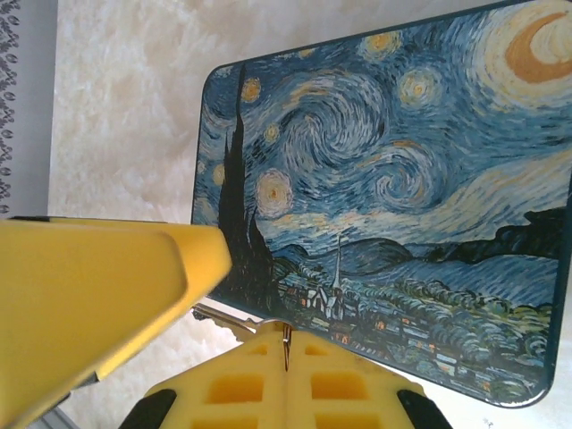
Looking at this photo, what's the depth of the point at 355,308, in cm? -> 14.0 cm
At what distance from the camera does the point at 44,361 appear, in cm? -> 5.7 cm
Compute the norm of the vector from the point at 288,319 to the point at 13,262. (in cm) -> 11.9 cm
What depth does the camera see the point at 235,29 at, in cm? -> 29.6 cm
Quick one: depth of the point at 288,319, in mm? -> 161 mm
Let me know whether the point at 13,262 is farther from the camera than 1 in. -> yep
